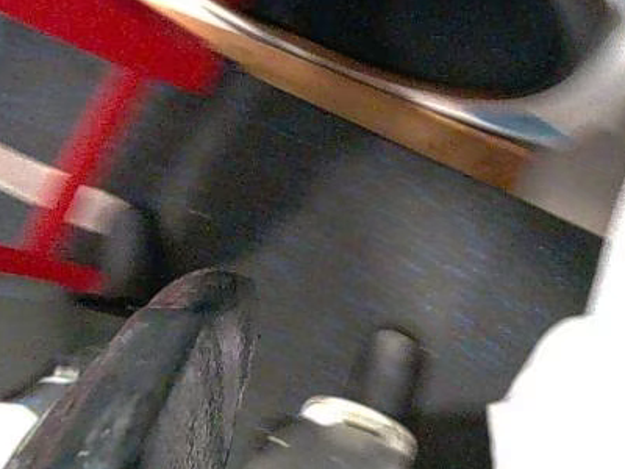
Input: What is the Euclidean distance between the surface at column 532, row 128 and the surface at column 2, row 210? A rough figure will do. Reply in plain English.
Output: Estimated: 59 cm.
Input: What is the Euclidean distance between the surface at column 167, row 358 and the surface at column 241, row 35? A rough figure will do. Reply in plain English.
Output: Estimated: 72 cm.
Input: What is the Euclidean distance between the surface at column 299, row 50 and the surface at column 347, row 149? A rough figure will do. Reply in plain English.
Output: Estimated: 12 cm.
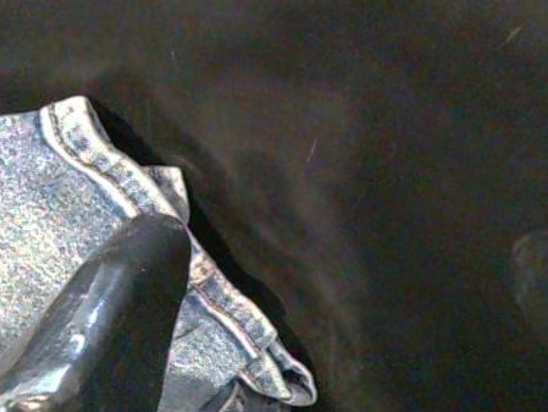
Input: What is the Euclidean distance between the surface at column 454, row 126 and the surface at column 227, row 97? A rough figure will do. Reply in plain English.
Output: Estimated: 6 cm.
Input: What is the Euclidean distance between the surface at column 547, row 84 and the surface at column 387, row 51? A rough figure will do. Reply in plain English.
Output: Estimated: 3 cm.
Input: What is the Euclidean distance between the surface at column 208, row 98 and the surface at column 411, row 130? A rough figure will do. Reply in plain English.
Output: Estimated: 6 cm.
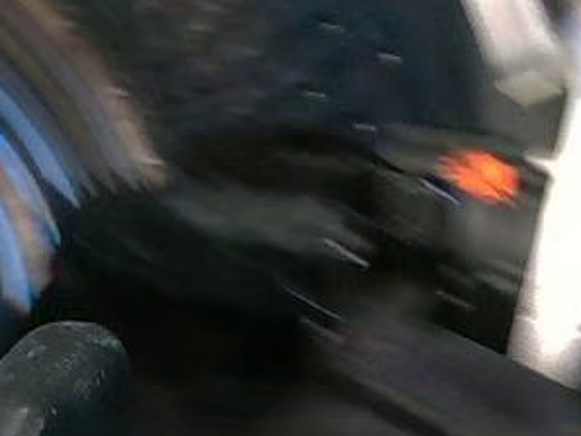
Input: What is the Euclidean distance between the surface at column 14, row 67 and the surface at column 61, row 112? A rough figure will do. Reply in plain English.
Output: Estimated: 5 cm.
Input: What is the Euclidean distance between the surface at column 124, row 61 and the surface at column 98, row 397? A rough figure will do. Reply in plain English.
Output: Estimated: 55 cm.
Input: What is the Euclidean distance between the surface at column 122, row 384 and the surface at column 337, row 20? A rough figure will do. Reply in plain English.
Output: Estimated: 41 cm.
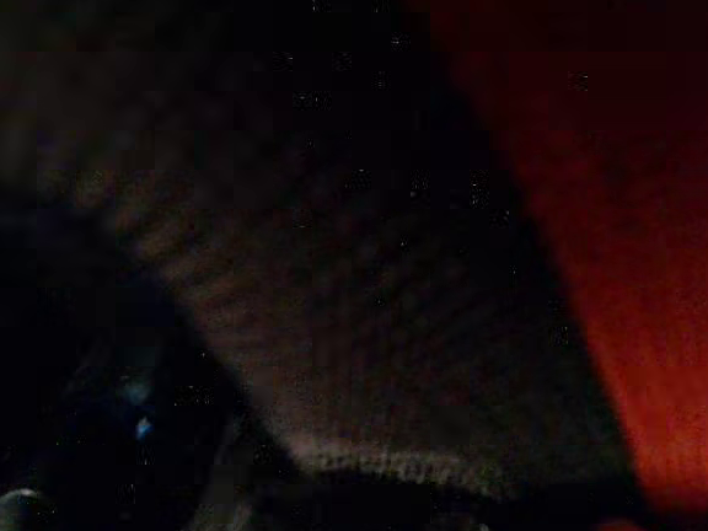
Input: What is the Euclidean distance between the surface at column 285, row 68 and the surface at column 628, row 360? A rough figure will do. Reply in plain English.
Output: Estimated: 5 cm.
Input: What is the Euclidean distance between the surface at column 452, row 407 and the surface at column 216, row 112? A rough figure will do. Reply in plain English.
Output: Estimated: 5 cm.
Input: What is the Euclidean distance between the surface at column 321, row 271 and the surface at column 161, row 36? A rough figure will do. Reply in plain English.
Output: Estimated: 3 cm.
